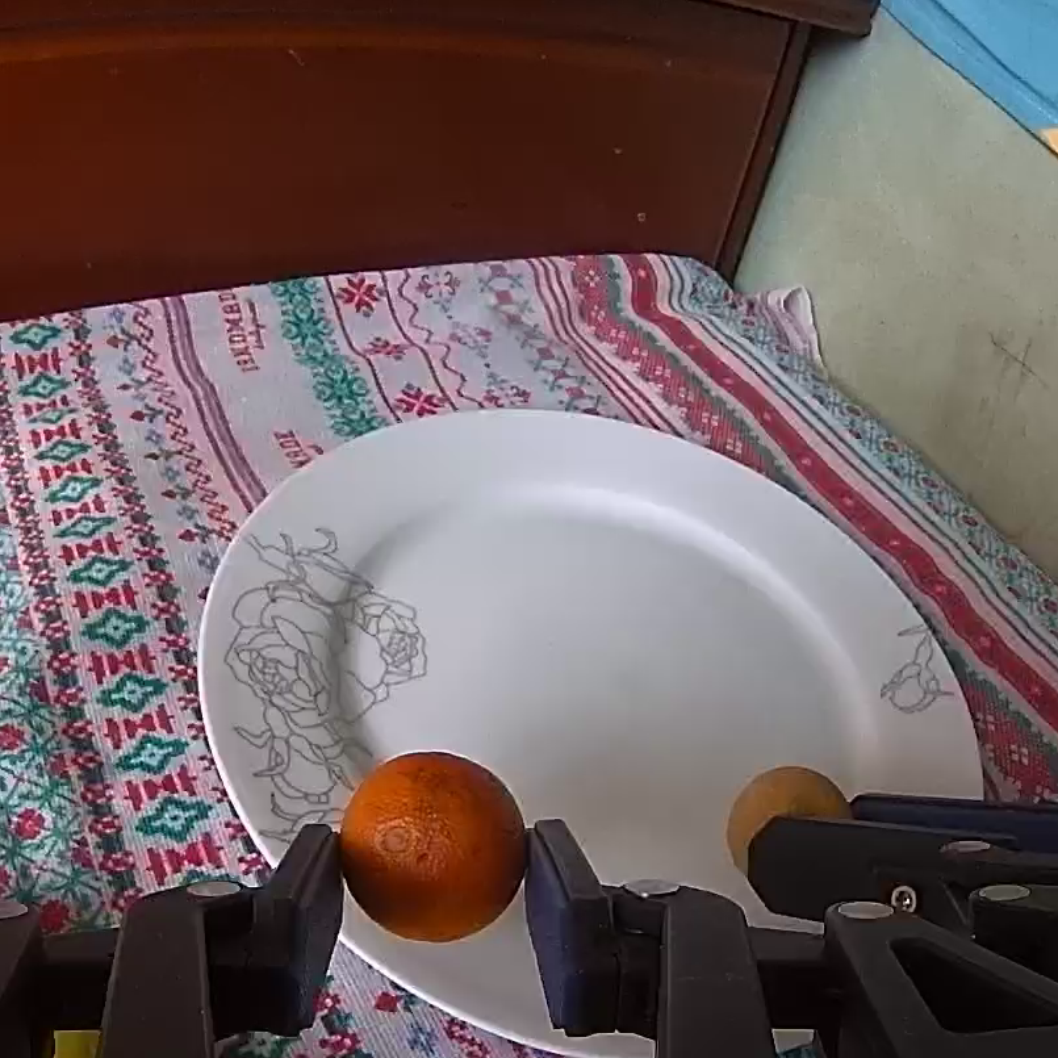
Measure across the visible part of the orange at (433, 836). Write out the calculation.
True size ≈ 2.8 cm
Opposite edges: (433, 752), (433, 940)
Size in pixels = 940 - 752 = 188 px
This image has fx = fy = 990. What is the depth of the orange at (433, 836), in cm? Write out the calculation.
Distance = focal length * true size / size in pixels = 990 * 2.8 / 188 = 14.7 cm
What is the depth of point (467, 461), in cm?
28.9
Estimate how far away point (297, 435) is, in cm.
30.0
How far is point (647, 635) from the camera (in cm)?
26.1
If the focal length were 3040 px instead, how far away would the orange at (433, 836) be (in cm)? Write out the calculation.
Distance = focal length * true size / size in pixels = 3040 * 2.8 / 188 = 45.3 cm
